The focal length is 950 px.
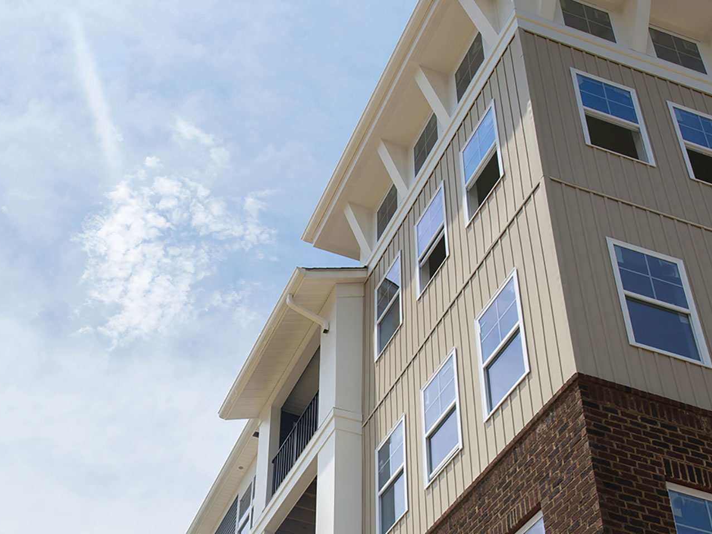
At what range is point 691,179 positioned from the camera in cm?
1449

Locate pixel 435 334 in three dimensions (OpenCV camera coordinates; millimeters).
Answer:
(1313, 1109, 15755)

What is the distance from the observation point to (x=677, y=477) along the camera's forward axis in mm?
10749

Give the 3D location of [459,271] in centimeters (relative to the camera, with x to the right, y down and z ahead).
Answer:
(167, 8, 1540)

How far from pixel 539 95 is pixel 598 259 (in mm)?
3200

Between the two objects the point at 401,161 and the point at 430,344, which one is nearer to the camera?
the point at 430,344

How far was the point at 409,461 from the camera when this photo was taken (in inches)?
606

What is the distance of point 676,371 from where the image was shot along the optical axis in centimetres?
1172

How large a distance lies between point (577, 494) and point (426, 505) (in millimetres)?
4250

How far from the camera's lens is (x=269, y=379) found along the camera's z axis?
2275 centimetres

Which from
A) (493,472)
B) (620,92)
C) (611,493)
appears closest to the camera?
(611,493)

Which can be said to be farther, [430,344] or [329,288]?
[329,288]

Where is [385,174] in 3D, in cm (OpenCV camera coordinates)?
(64, -200, 2057)

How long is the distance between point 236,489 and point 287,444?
250 inches

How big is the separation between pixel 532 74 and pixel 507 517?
6.86 meters

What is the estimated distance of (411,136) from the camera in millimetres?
19708

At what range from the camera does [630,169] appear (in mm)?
14182

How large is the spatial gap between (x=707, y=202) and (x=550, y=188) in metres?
2.84

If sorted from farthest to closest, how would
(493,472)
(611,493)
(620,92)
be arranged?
(620,92) > (493,472) > (611,493)

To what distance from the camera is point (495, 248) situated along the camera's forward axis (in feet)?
46.8

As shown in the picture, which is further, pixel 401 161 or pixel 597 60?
pixel 401 161

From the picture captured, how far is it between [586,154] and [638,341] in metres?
3.37

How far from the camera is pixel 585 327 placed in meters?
11.7
